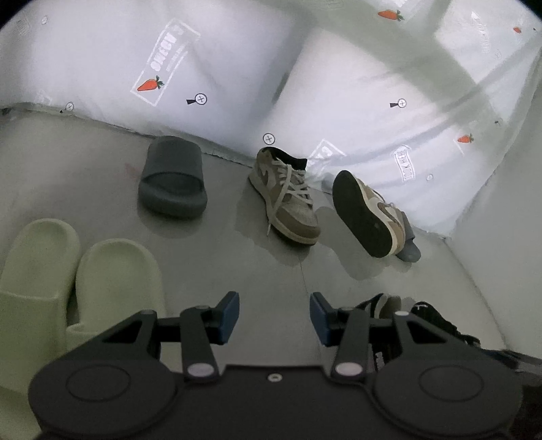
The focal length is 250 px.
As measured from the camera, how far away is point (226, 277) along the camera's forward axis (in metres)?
0.319

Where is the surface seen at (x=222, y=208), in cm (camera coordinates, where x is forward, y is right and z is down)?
(42.3, -9.6, -4.7)

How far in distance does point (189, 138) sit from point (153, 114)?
0.110m

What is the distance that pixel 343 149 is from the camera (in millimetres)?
610

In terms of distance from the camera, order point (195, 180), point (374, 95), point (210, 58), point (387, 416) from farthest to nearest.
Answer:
point (374, 95) > point (210, 58) > point (195, 180) > point (387, 416)

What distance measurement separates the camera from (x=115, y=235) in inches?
11.09

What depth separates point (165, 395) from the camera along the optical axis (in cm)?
4.7

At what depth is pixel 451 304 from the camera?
53.1 centimetres

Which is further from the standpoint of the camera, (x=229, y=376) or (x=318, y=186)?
(x=318, y=186)

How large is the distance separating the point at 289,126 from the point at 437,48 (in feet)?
1.556

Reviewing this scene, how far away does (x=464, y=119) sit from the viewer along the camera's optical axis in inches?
21.72

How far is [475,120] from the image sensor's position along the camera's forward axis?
55.1 centimetres

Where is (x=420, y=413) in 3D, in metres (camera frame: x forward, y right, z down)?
(0.039, 0.032, 0.040)

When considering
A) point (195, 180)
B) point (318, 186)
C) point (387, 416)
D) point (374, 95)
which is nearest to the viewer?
point (387, 416)

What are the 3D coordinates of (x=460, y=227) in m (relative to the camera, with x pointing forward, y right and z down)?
(0.824, 0.736, -0.035)

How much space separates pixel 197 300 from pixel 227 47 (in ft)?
1.612

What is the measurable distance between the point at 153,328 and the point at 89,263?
0.195 meters

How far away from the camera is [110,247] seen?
0.751ft

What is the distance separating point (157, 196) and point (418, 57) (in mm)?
668

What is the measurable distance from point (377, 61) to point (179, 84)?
45.9 centimetres

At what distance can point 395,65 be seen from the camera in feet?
1.516

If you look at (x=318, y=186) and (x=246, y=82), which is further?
(x=318, y=186)

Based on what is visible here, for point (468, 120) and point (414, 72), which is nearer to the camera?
point (414, 72)
